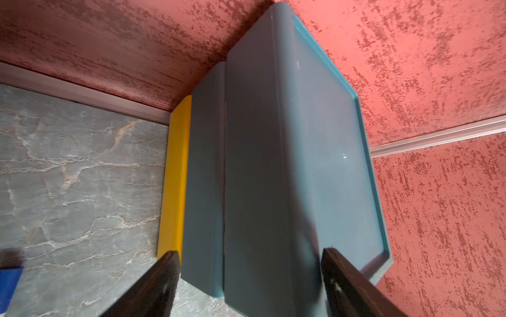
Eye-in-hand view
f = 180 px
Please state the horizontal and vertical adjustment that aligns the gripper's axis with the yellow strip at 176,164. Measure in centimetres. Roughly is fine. 9 cm left; 2 cm down
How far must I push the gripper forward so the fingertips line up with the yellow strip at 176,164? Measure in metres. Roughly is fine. 0.14 m
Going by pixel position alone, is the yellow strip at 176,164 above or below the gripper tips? above
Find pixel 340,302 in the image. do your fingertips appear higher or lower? higher
